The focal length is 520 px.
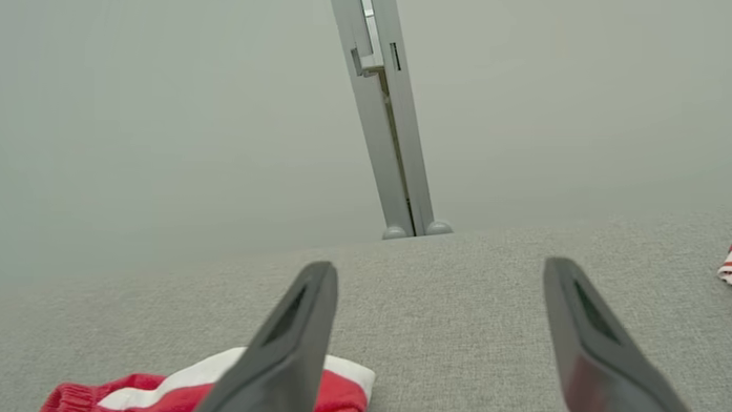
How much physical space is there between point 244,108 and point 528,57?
40.1 centimetres

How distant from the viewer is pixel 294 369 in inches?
3.29

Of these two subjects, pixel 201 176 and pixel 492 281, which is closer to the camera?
pixel 492 281

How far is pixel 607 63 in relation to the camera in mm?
635

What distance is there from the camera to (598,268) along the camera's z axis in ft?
1.154

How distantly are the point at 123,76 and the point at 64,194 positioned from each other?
0.843 feet

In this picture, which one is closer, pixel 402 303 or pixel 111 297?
pixel 402 303

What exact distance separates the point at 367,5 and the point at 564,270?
0.650 metres

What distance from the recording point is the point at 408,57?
27.26 inches

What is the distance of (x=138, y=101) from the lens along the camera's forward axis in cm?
80.6

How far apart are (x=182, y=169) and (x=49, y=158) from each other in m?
0.229

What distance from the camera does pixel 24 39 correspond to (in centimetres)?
80.2

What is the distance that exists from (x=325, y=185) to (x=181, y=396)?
0.562 m

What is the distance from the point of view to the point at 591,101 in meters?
0.658

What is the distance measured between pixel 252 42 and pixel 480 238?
17.86 inches

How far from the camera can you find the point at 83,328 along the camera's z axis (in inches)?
17.41

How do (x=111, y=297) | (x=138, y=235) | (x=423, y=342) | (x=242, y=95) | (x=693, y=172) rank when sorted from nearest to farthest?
(x=423, y=342) < (x=111, y=297) < (x=693, y=172) < (x=242, y=95) < (x=138, y=235)

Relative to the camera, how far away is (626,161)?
67.8 cm

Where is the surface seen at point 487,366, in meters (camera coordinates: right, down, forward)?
(0.069, 0.091, 0.285)

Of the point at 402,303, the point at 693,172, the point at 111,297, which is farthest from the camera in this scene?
the point at 693,172

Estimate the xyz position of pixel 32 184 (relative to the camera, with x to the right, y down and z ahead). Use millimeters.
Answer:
(-554, -34, 918)

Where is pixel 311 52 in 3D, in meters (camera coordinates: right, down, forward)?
(-0.071, -0.205, 0.717)

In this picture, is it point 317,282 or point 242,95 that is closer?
point 317,282
